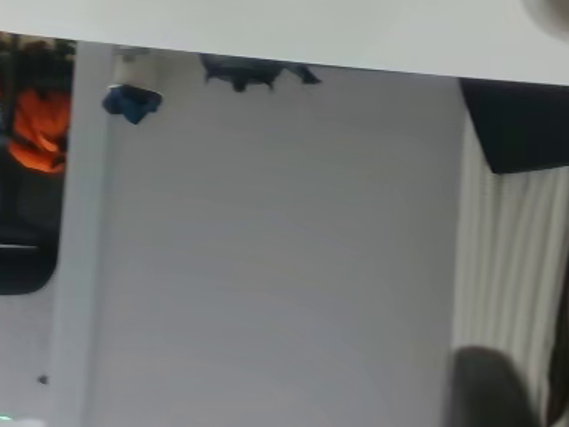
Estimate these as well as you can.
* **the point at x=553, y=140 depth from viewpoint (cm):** 107
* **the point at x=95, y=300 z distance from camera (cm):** 148
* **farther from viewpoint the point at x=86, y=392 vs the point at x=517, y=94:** point at x=86, y=392
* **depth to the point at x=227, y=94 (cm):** 150
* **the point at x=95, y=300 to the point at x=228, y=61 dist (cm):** 45
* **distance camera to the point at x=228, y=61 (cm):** 141
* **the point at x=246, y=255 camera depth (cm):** 148
